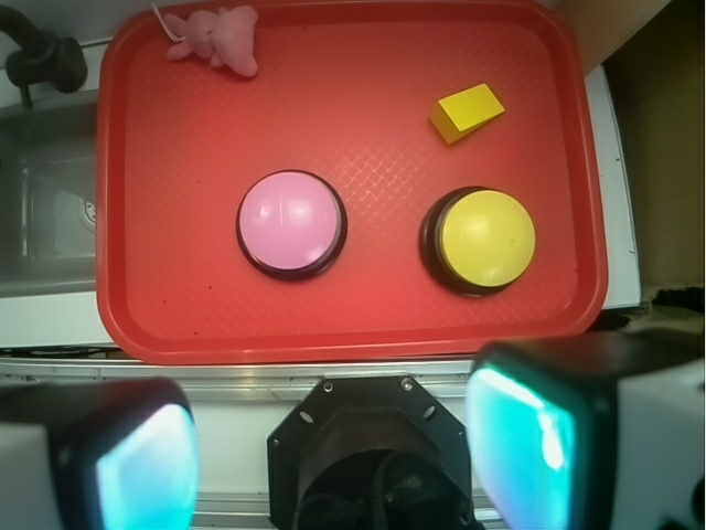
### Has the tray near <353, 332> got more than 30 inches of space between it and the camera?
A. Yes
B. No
B

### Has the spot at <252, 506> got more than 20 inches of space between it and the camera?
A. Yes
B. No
B

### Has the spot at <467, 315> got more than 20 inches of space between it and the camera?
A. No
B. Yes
A

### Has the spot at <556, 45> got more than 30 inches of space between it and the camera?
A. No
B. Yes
A

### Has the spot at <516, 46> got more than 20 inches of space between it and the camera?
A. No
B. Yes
A

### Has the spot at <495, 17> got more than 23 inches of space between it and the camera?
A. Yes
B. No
B

